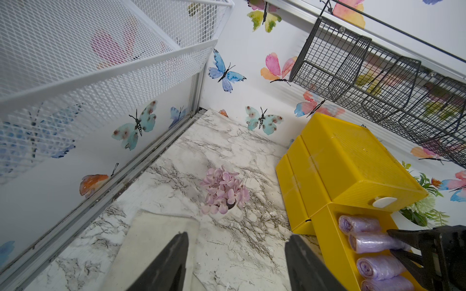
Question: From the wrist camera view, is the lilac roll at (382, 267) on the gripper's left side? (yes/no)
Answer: No.

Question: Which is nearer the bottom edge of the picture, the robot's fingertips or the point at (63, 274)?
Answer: The point at (63, 274) is nearer the bottom of the picture than the robot's fingertips.

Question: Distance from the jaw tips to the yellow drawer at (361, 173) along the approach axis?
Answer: 17.5 centimeters or so.

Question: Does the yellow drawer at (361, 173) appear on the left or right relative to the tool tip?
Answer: It's right for the yellow drawer at (361, 173).

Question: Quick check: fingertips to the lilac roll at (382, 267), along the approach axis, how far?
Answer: 11.6 centimeters ahead.

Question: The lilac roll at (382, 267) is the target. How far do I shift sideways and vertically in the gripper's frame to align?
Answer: To line the gripper up with the lilac roll at (382, 267) in its own frame, it should move 27.7 centimeters to the right and 23.7 centimeters down.

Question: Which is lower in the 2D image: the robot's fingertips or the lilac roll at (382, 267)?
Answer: The lilac roll at (382, 267) is lower in the 2D image.

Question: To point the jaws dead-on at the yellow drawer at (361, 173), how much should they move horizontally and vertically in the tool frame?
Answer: The gripper should go 22.2 centimeters to the right and 7.8 centimeters down.

